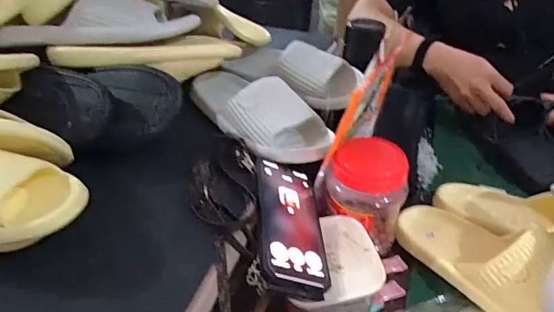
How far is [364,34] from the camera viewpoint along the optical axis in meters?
0.677

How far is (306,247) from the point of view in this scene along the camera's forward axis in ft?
1.478

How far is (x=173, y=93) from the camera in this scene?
50.0cm

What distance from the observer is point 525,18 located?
2.942 feet

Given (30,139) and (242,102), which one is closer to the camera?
(30,139)

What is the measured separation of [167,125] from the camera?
49.3 cm

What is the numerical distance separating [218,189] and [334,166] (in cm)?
13.9

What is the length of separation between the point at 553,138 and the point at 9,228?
774 mm

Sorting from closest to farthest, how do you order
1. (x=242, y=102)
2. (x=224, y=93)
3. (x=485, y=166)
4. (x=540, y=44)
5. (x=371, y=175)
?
(x=371, y=175), (x=242, y=102), (x=224, y=93), (x=485, y=166), (x=540, y=44)

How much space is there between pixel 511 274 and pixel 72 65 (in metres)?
0.562

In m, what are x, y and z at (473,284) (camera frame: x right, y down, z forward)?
(0.219, 0.143, 0.481)

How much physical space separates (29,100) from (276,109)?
293 millimetres

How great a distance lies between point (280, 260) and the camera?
417 millimetres

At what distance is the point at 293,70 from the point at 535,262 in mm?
384

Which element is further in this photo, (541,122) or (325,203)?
(541,122)

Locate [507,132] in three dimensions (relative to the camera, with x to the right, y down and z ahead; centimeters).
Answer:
(38.6, -4.0, 72.5)

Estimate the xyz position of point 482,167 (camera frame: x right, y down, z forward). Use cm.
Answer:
(33.6, 1.8, 70.7)

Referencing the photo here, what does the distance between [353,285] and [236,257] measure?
0.123 metres

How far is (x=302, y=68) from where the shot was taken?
631 mm

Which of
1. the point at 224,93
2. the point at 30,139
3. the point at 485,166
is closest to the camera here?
the point at 30,139

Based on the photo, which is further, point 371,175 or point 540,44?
point 540,44

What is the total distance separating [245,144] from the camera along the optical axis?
54.4cm

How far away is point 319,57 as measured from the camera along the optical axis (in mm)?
641
